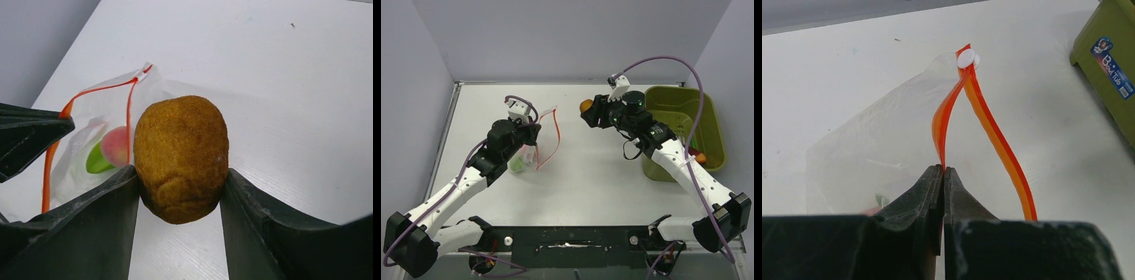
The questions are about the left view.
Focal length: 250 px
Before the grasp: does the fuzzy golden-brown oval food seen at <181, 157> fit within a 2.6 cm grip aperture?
No
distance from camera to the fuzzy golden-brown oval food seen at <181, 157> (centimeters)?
The fuzzy golden-brown oval food seen at <181, 157> sits about 11.4 cm away.
